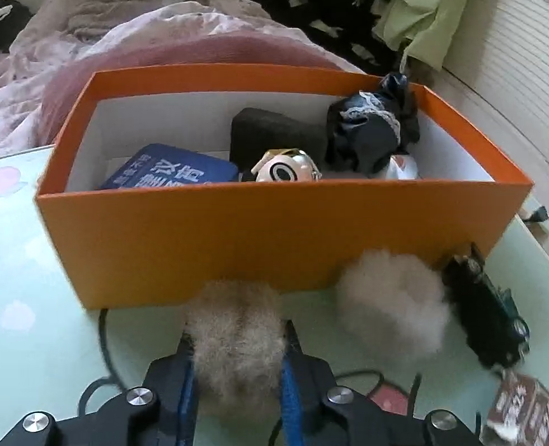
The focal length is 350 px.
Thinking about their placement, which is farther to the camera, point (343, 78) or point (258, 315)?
point (343, 78)

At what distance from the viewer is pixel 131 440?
5.9 cm

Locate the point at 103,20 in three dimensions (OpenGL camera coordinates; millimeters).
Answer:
(-462, 588, -765)

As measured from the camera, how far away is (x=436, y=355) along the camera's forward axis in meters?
0.145

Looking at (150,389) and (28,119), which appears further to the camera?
(28,119)

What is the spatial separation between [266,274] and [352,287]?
3.7 centimetres

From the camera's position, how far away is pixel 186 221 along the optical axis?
0.112m

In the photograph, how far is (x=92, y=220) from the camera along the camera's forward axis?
0.331 feet

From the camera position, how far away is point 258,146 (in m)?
0.200

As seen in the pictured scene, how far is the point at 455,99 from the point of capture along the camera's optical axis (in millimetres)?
930

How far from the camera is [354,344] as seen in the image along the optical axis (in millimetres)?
145

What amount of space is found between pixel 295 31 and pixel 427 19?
1.429ft

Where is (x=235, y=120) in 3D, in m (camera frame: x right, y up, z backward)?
(-0.023, 0.063, -0.203)

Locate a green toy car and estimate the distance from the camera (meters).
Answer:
[486, 311], 0.144 meters

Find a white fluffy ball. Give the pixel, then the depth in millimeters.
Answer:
(391,305), 130 millimeters

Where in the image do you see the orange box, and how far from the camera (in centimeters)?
(265, 233), 12.4 centimeters

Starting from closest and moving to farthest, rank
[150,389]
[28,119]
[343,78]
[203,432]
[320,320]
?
[150,389], [203,432], [320,320], [343,78], [28,119]

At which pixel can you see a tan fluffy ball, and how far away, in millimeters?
(237, 367), 98 millimeters

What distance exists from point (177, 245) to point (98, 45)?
0.519 metres

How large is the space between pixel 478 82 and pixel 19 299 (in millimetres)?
1122

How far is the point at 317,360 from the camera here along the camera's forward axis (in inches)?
3.88
